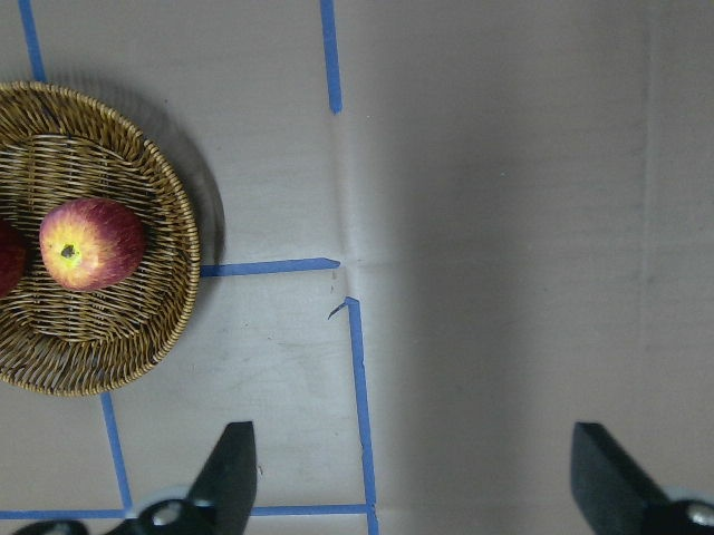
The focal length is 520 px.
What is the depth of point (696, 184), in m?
0.40
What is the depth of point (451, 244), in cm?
42.4
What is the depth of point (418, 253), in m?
0.43
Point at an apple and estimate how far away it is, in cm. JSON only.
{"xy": [93, 244], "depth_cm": 37.1}
